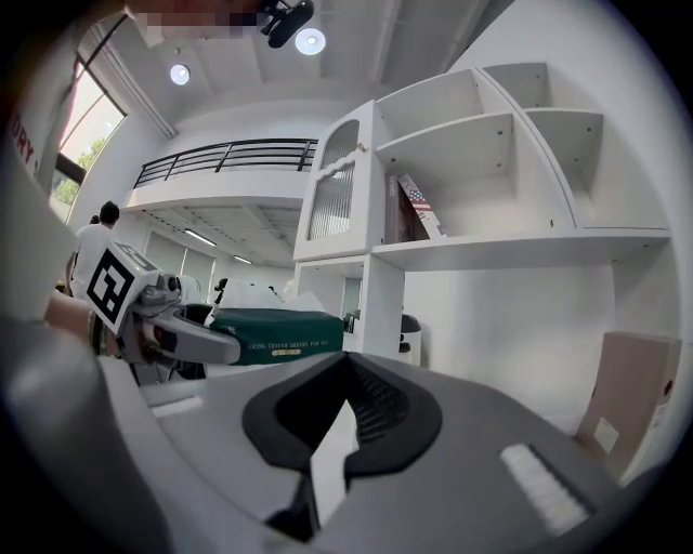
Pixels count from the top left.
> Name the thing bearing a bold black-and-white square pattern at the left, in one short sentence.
It is a fiducial marker attached to a robotic gripper or arm.
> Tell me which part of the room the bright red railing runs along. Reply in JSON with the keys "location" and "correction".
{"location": "along the edge of the upper level", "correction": "the railing is black, not bright red"}
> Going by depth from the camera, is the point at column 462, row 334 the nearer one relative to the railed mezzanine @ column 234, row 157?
Yes.
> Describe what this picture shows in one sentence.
A fisheye view from a gripper shows a bright, high-ceilinged room with a white shelving unit, a green package with gold lettering, another device carrying a square marker, and a person in a white shirt at the left.
